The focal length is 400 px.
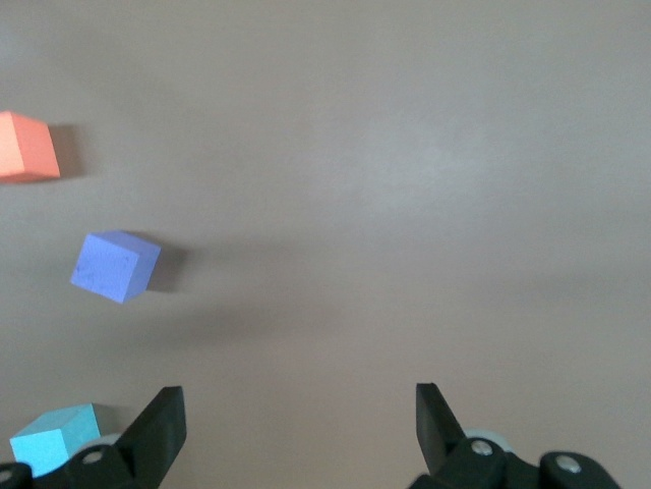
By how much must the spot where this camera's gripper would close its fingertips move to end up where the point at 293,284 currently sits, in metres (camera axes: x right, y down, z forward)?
(-0.032, -0.012, 0.329)

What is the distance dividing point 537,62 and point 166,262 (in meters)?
0.515

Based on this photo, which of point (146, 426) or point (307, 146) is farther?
point (307, 146)

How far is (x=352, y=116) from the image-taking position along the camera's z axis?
0.474 m

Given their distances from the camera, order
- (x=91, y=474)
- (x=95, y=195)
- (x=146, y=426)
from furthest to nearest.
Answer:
(x=95, y=195), (x=146, y=426), (x=91, y=474)

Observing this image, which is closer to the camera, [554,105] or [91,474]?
[91,474]

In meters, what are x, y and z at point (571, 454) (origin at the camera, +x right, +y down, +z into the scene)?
(0.061, 0.053, 0.098)

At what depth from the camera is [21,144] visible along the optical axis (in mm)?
405

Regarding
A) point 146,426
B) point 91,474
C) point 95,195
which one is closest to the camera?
point 91,474

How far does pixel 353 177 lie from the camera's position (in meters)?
0.482

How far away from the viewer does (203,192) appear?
47.9 cm

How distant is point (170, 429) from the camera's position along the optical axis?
135mm

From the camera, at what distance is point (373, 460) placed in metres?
0.521

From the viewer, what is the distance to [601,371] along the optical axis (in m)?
0.516

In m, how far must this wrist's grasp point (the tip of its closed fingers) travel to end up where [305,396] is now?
0.371

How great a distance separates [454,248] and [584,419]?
0.971 feet

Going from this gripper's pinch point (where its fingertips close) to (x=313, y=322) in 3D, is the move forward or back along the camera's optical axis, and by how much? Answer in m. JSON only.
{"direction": "forward", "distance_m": 0.335}

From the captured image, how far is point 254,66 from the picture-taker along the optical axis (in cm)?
46.6

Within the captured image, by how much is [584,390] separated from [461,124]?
38.6 cm

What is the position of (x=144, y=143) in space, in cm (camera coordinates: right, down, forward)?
(-22.0, -12.4, 47.1)

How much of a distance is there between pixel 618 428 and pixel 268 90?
0.635 meters

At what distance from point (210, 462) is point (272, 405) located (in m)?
0.113

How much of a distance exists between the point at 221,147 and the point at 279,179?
80 mm

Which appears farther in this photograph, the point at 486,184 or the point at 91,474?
the point at 486,184

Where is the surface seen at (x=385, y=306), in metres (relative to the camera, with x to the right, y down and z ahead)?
(0.072, 0.076, 0.499)

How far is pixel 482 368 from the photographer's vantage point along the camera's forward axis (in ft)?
1.677

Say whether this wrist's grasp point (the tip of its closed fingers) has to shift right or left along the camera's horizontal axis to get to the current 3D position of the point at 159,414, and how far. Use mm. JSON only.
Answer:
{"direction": "left", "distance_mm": 44}
